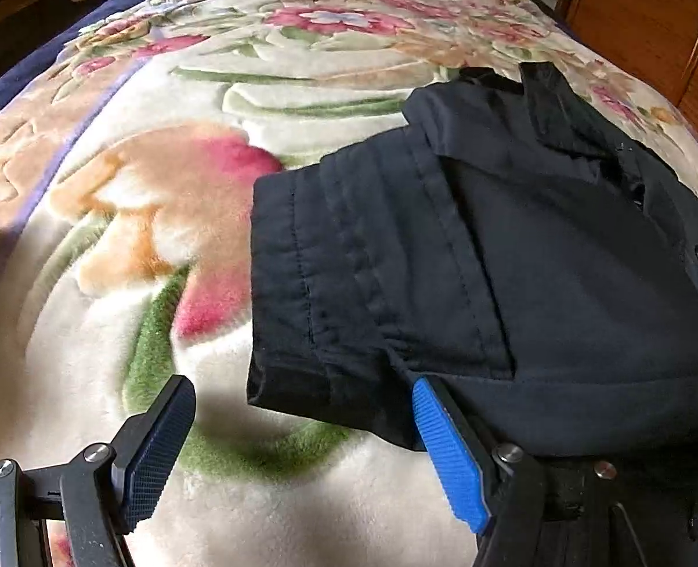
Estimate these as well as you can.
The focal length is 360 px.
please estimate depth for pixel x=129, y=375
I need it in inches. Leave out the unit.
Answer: 4.4
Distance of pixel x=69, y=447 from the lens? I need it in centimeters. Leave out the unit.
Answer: 8.9
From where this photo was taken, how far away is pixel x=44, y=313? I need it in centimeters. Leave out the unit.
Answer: 11.6
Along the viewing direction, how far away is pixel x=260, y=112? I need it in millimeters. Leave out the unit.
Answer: 218
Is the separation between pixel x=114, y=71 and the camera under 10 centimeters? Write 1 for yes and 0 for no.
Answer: 0
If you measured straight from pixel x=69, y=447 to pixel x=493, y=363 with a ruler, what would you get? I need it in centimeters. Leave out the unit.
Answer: 15.6
